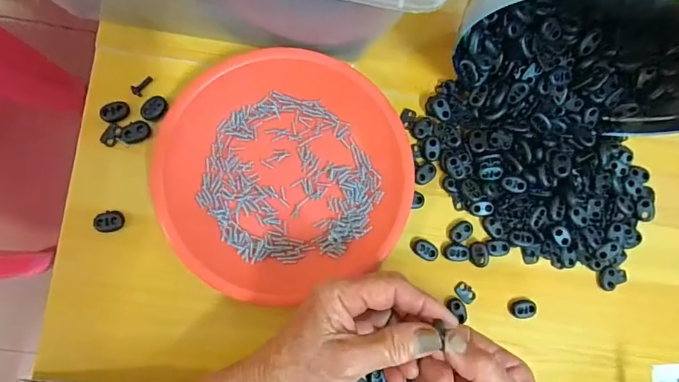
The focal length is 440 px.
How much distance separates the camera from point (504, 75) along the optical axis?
359 millimetres

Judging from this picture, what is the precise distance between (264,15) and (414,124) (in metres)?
0.150

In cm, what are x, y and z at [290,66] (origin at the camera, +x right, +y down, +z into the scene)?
(-4.0, -10.0, 35.1)

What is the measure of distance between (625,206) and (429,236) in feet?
0.586

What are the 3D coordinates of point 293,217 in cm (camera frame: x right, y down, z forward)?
(-3.8, 2.1, 35.5)

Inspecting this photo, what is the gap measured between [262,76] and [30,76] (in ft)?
1.895

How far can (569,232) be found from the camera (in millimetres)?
370

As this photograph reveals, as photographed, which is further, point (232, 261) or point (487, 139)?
point (487, 139)

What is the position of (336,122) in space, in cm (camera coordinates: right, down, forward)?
(-0.3, -5.8, 36.5)

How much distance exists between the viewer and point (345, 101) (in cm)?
36.1

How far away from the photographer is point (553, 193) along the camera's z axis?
36.8 cm

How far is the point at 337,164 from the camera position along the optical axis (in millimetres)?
363

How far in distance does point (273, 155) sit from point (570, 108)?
0.255 m

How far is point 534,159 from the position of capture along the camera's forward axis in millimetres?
367

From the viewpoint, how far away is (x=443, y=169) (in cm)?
37.5

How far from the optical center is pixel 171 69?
13.96 inches

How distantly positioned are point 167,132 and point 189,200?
0.054 meters

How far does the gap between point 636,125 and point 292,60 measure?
28.5 cm

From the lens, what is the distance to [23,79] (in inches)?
27.43
